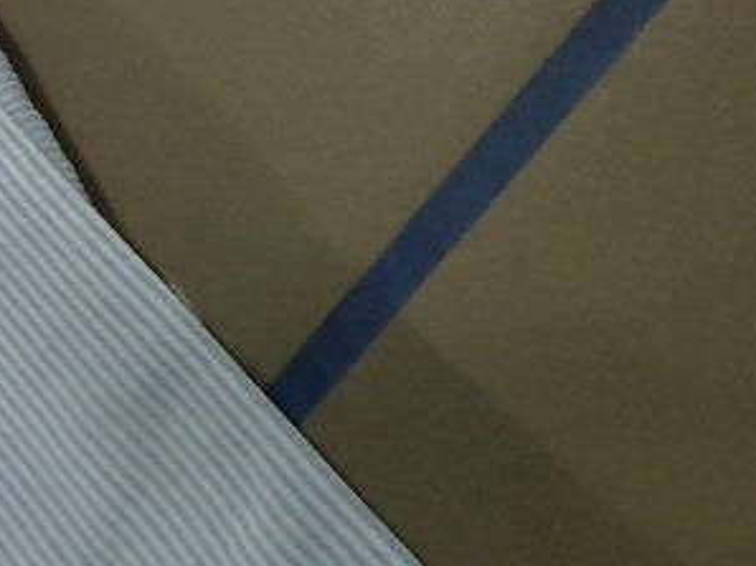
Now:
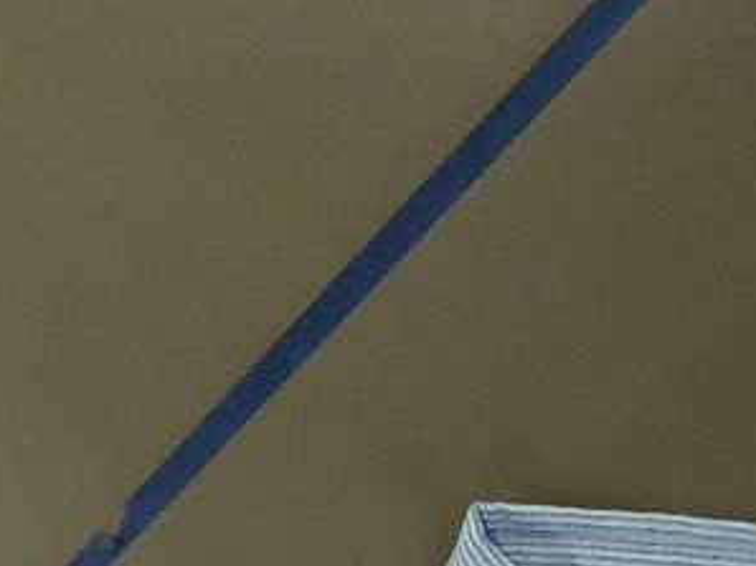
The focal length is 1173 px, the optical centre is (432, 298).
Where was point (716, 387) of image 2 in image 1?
out of view
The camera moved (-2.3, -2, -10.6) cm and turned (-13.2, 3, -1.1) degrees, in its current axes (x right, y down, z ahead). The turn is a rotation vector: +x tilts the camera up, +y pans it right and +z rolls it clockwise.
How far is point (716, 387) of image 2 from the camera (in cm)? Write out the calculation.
Match in image 1: out of view, so can't triangulate
Depth by eye ≈ 29.0 cm
